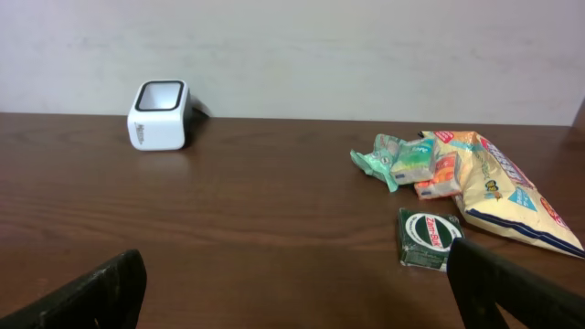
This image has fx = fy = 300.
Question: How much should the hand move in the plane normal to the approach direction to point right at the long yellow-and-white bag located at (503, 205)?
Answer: right: 224 mm and down: 98 mm

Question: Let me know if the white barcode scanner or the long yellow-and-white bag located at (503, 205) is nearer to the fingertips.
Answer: the long yellow-and-white bag

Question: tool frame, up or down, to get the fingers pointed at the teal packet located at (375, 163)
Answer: down

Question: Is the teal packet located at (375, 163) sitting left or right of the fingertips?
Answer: right

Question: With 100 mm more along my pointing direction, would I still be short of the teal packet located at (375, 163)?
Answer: yes

